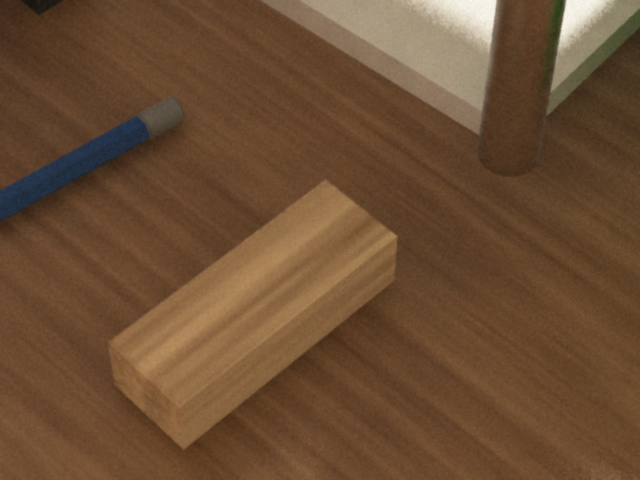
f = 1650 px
Operator: I'm curious how wide the block located at column 252, row 312 is. Give it in centimetres. Just the number.
Robot: 3.3
Operator: What is the real-world size of the block located at column 252, row 312 at its longest (centimetres)? Just the number.
Robot: 8.0
Operator: What's the depth of the block located at column 252, row 312 in this frame (centimetres)? Just the number.
Robot: 42.2
